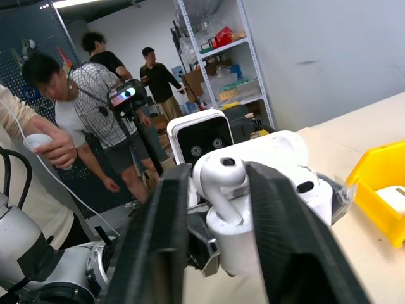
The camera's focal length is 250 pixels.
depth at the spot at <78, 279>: 26 centimeters
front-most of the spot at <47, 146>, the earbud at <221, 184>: the earbud at <221, 184>
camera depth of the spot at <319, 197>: 10 centimeters
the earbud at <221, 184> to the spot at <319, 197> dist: 4 centimeters
